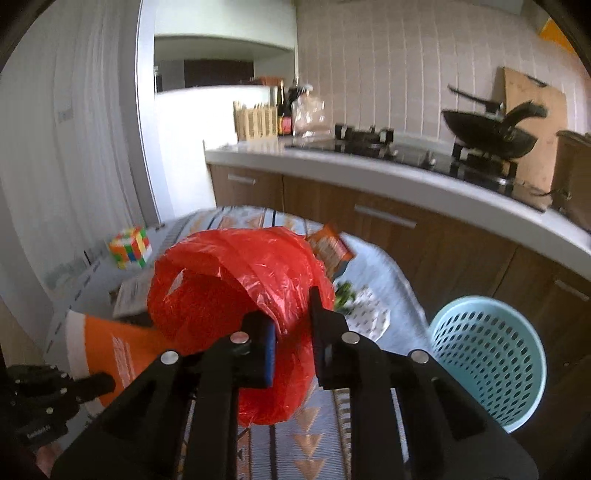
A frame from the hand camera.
Q: Check which of the point at (411, 62) and the point at (411, 280) is farther from the camera.
A: The point at (411, 62).
Q: What is the direct line distance between the point at (424, 323) and the orange snack packet located at (329, 247)?
A: 0.157 meters.
Q: Where in the image can you see the multicoloured puzzle cube?
A: (131, 246)
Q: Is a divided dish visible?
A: No.
Q: Roughly how far is the point at (178, 254) from the point at (303, 284) in the actual scene?
A: 0.066 meters.
